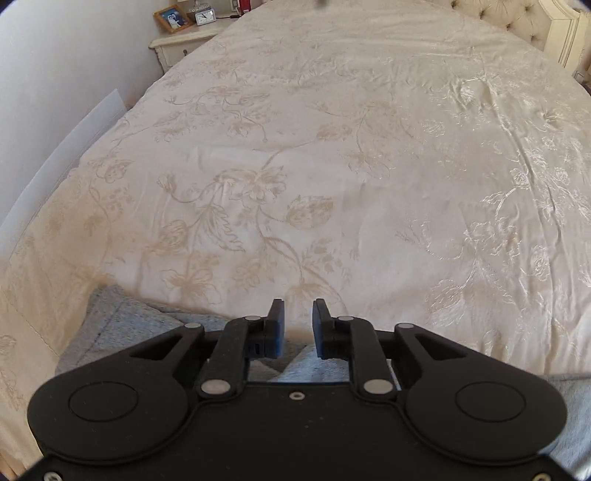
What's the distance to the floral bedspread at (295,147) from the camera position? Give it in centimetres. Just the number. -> 38.6
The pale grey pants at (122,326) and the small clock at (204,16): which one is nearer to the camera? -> pale grey pants
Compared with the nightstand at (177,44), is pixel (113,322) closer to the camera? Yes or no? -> yes
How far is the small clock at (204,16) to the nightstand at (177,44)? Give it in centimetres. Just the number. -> 21.2
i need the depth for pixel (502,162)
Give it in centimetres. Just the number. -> 37.4
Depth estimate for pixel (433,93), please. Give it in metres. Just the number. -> 0.487
